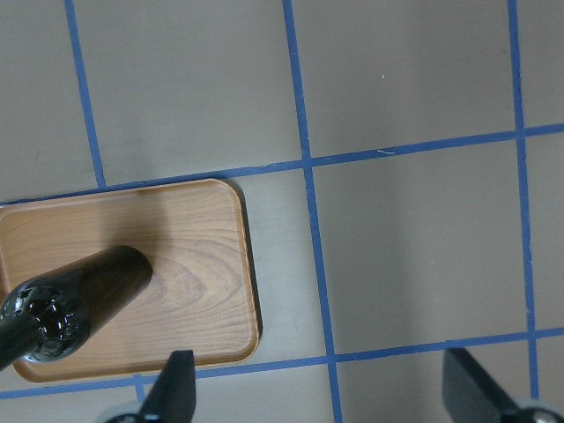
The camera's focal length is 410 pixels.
Is the tray at (x=195, y=264) on the gripper's line, within 50 millimetres? Answer: No.
tool tip to the bottle at (x=70, y=299), distance please
Measure in millimetres. A rough figure will do. Tell me briefly. Answer: About 249 millimetres.
